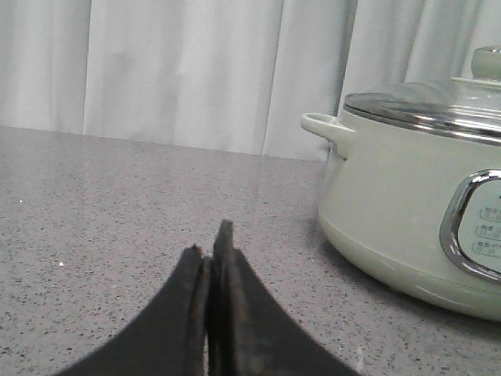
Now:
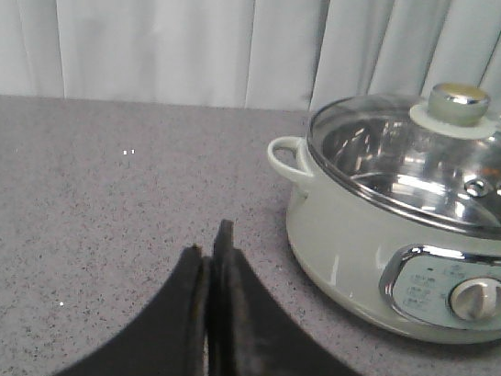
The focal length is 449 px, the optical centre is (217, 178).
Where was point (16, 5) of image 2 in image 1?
[51, 41]
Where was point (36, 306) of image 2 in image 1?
[29, 264]
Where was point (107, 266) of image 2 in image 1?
[115, 242]
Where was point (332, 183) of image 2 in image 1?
[378, 127]
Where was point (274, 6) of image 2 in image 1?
[296, 54]
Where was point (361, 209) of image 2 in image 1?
[418, 143]
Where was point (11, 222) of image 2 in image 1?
[13, 204]
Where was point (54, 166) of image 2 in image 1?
[66, 173]
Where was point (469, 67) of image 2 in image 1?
hidden
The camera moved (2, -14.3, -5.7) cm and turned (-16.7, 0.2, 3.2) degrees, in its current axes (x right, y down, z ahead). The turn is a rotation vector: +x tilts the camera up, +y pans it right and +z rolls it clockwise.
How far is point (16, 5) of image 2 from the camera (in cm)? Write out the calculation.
Match in image 1: (51, 41)
Lens distortion: small
With the camera's turn undone = (51, 41) rotated by (16.7, -0.2, -3.2) degrees = (12, -110)
Shift in y = -110 - 5 = -115 px
Pixels from centre = -110 - 178 = -288 px
Depth = (focal length · move down - pixels from centre · move ahead) / shift = (449 · (-14.3) - (-288) · (-5.7)) / (-115) = (-6420.7 - 1641.6) / (-115) = -8062.3 / (-115) = 70.1 cm
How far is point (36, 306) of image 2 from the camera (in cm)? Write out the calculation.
Match in image 1: (29, 264)
Lens distortion: small
With the camera's turn undone = (29, 264) rotated by (16.7, -0.2, -3.2) degrees = (32, 142)
Shift in y = 142 - 306 = -164 px
Pixels from centre = 142 - 178 = -36 px
Depth = (focal length · move down - pixels from centre · move ahead) / shift = (449 · (-14.3) - (-36) · (-5.7)) / (-164) = (-6420.7 - 205.2) / (-164) = -6625.9 / (-164) = 40.4 cm
